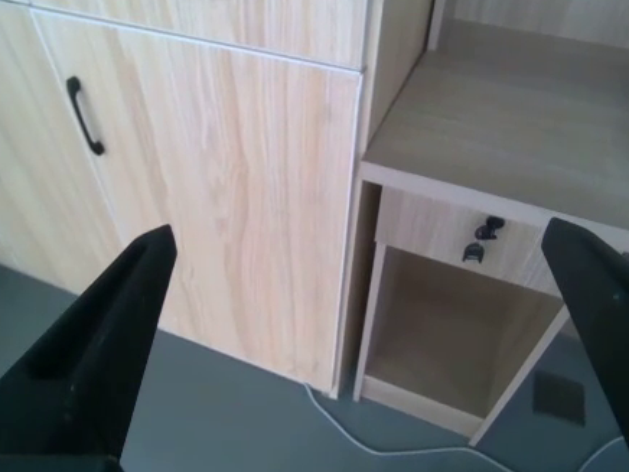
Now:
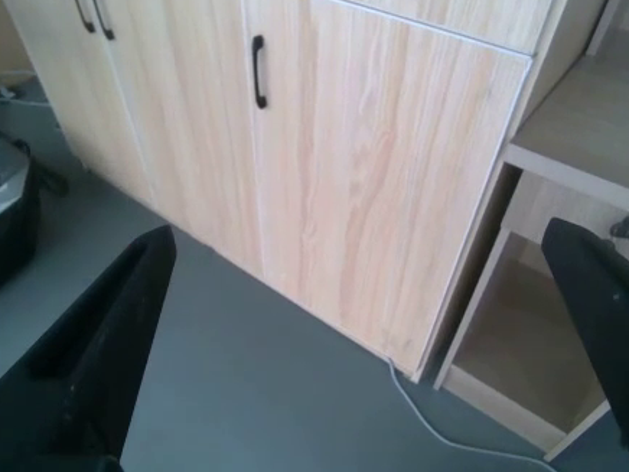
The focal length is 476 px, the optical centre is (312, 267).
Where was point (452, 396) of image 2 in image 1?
[373, 403]
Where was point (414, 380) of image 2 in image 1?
[333, 396]
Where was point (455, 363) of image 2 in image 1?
[367, 373]
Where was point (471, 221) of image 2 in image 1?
[344, 242]
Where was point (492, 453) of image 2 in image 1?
[420, 453]
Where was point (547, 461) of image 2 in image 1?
[472, 446]
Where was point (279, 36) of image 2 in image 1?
[94, 76]
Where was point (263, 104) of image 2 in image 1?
[99, 149]
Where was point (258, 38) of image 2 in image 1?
[73, 80]
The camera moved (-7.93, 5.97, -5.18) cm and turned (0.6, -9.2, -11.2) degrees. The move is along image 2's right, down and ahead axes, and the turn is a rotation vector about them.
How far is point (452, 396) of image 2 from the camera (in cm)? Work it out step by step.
Same point in image 1: (373, 403)
Lens distortion: small
Corrected for the turn = (373, 403) rotated by (-0.6, 9.2, 11.2) degrees = (423, 430)
Disparity in y = 430 - 396 = 34 px
Pixels from centre = 430 - 267 = 163 px
Depth = (focal length · move down - pixels from centre · move ahead) / disparity = (476 · 5.97 - 163 · (-5.18)) / 34 = (2841.72 - (-844.34)) / 34 = 3686.06 / 34 = 108.4 cm
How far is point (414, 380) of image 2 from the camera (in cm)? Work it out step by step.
Same point in image 1: (333, 396)
Lens distortion: small
Corrected for the turn = (333, 396) rotated by (-0.6, 9.2, 11.2) degrees = (384, 413)
Disparity in y = 413 - 380 = 33 px
Pixels from centre = 413 - 267 = 146 px
Depth = (focal length · move down - pixels from centre · move ahead) / disparity = (476 · 5.97 - 146 · (-5.18)) / 33 = (2841.72 - (-756.28)) / 33 = 3598 / 33 = 109.0 cm
